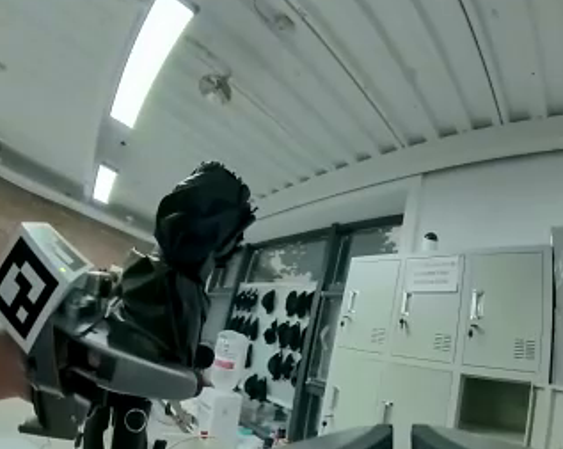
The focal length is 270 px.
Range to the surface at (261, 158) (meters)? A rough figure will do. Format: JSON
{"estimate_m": 2.7}
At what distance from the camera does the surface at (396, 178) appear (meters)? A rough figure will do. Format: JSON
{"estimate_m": 2.0}
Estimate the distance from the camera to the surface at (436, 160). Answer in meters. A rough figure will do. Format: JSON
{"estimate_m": 1.7}
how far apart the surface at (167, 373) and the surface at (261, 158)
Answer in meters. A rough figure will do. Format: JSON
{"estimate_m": 2.7}
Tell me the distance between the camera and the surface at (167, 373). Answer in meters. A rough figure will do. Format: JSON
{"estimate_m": 0.2}
